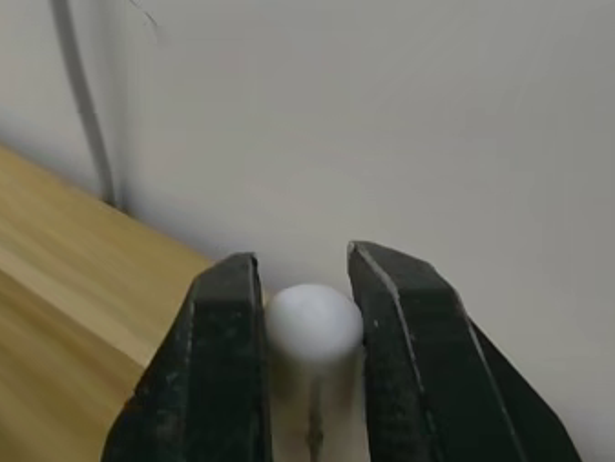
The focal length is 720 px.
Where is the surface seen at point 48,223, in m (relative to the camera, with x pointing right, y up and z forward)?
(-0.112, 0.003, 0.300)

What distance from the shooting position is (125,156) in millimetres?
308

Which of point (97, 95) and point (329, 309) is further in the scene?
point (97, 95)

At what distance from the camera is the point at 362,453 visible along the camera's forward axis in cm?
9.6

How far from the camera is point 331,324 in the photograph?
9.0 centimetres

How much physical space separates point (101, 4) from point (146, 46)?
0.93 inches

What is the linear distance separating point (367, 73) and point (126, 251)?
13.6 cm

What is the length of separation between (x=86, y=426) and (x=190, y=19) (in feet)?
0.458

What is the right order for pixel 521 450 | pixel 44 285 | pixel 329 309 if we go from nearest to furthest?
pixel 521 450 → pixel 329 309 → pixel 44 285

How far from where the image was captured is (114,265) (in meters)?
0.285

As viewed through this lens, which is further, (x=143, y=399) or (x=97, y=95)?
(x=97, y=95)

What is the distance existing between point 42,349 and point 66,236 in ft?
0.191

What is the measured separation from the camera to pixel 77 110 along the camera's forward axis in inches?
12.16

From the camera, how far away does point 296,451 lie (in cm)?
9.4

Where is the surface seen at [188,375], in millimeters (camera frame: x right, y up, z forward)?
(-12, -14, 69)

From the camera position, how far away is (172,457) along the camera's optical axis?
6.3 cm

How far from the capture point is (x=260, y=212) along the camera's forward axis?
27.8 centimetres

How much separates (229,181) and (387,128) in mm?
84

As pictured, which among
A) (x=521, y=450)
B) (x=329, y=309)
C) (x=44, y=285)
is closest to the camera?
(x=521, y=450)

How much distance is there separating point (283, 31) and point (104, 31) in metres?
0.087

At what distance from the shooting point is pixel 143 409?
2.73 inches

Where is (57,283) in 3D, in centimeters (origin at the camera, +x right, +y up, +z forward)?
(-10.0, -2.1, 27.7)

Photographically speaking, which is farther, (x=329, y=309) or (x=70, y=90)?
(x=70, y=90)
